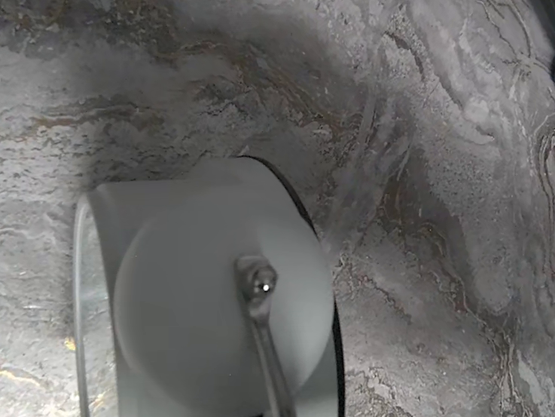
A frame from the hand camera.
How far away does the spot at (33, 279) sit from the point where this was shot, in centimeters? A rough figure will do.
21 cm.
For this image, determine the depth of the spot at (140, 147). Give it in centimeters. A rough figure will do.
22 cm.
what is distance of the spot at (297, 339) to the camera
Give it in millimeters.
134 mm.
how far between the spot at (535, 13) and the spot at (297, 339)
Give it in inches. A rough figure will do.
12 in.
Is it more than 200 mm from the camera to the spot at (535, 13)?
Yes.
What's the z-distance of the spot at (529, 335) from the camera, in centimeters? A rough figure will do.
40 cm.
